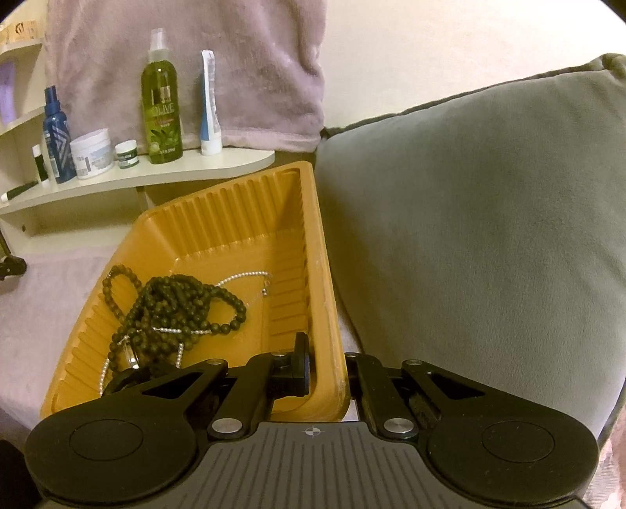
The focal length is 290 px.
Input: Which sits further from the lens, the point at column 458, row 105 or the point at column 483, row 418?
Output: The point at column 458, row 105
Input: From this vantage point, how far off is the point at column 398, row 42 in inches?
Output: 12.4 in
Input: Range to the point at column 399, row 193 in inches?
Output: 7.8 in
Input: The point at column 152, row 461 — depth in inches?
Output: 1.5 in
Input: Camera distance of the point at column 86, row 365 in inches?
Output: 5.8 in
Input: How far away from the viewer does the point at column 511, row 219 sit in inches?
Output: 5.2 in
